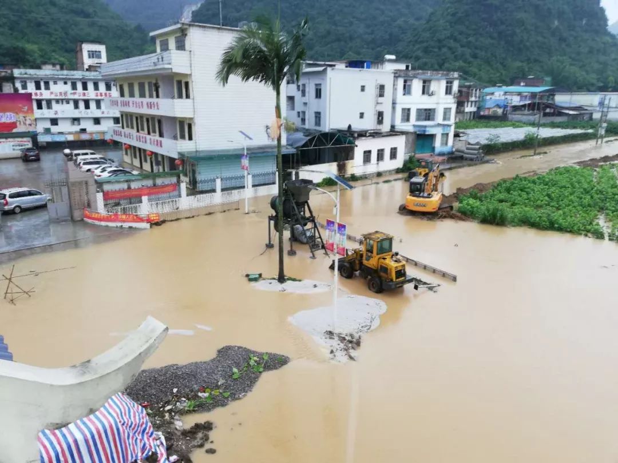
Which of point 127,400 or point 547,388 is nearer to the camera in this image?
point 127,400

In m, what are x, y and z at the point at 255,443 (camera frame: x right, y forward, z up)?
(-0.96, 8.23, -3.80)

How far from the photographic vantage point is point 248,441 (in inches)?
325

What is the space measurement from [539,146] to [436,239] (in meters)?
38.5

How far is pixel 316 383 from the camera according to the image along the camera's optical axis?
9.95 m

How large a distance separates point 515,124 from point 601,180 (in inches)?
1426

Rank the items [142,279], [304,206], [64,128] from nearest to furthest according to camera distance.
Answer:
[142,279] → [304,206] → [64,128]

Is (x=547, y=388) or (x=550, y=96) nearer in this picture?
(x=547, y=388)

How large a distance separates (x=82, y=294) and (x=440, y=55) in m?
74.6

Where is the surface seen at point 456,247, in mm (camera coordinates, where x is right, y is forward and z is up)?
(6222, 19422, -689)

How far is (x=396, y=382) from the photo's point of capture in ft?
33.1

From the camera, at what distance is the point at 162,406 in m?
8.77

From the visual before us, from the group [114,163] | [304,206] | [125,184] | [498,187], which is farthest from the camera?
[114,163]

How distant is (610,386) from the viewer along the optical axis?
1009 centimetres

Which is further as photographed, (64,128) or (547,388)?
(64,128)

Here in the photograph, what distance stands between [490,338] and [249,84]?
21803 millimetres

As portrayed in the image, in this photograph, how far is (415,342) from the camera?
11.8 metres

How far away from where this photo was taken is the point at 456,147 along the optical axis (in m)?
44.9

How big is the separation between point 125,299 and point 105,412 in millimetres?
7898

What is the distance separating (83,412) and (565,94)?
8596cm

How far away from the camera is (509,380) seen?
10250 millimetres

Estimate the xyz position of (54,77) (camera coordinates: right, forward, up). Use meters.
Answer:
(-24.23, 43.81, 14.69)

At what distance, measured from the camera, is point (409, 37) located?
79.9 meters
